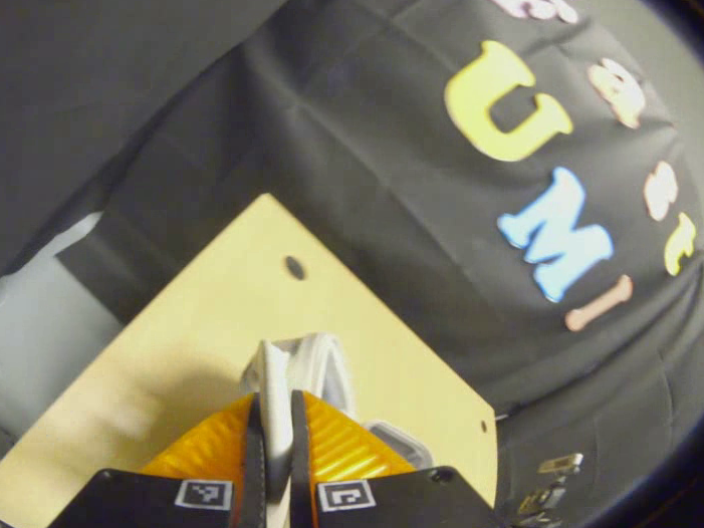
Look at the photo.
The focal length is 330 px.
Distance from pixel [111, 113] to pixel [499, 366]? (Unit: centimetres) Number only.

163.2

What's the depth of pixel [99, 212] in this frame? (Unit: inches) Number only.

40.9

